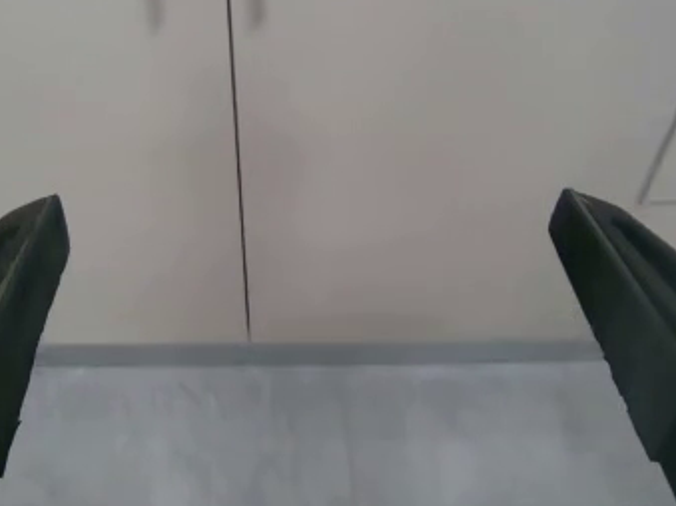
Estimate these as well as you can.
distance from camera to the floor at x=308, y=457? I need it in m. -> Roughly 0.863 meters.
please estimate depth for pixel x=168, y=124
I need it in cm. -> It's about 59.6 centimeters away.
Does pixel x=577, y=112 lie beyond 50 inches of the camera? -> No
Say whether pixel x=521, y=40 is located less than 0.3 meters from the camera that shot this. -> No
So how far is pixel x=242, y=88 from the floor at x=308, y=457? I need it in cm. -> About 50.4 centimeters.
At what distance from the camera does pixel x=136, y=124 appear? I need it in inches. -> Roughly 23.3 inches.
